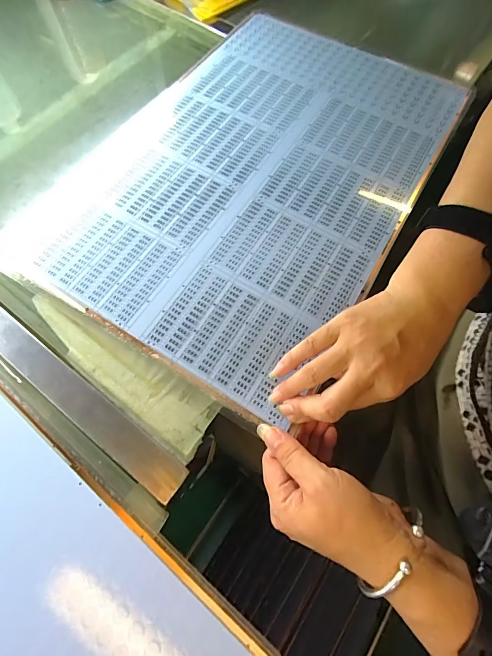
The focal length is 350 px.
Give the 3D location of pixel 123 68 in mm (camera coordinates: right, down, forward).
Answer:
(-163, -346, 434)

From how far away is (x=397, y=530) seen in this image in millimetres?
241

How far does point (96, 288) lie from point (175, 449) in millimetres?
170

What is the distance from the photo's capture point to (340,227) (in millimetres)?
372

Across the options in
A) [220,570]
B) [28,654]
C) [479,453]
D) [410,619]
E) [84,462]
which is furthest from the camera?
[28,654]

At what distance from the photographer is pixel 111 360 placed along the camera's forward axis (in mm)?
324

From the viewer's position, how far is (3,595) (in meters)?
1.371

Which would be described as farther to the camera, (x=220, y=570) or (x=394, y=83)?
(x=220, y=570)

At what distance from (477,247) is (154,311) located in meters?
0.274

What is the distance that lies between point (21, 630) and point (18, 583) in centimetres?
14.5

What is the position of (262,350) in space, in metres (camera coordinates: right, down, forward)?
(0.015, 0.019, 0.322)

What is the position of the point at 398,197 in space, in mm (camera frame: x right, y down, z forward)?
(176, -151, 387)

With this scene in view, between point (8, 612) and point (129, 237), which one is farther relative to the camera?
point (8, 612)

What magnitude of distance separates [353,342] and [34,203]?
14.32 inches

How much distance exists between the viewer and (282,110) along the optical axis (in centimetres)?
43.1

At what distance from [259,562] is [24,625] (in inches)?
50.80

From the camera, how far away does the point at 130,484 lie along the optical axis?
29.0 cm

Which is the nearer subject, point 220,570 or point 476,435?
point 476,435

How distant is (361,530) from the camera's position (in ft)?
0.765

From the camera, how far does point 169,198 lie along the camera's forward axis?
376 millimetres

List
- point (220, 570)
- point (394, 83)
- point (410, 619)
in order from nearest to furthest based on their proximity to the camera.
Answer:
point (410, 619) → point (394, 83) → point (220, 570)

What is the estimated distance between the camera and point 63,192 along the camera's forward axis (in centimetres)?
37.6

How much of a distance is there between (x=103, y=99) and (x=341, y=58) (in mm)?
341
